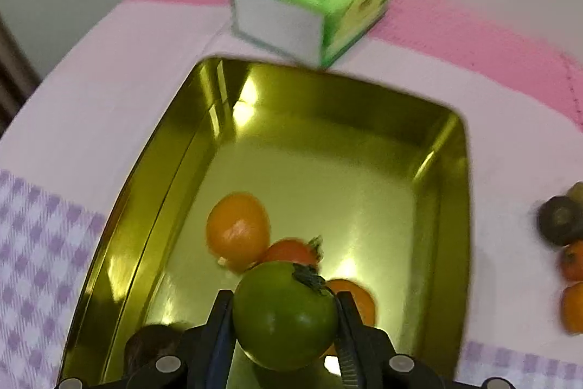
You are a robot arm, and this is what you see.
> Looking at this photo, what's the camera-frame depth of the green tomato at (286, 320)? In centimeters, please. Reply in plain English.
I'd estimate 9.7 centimetres.
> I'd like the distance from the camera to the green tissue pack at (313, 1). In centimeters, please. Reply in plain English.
Estimated at 20.9 centimetres.
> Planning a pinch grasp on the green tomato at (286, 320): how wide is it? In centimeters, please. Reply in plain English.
My estimate is 3.3 centimetres.
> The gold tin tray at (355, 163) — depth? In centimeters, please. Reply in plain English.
I'd say 22.3 centimetres.
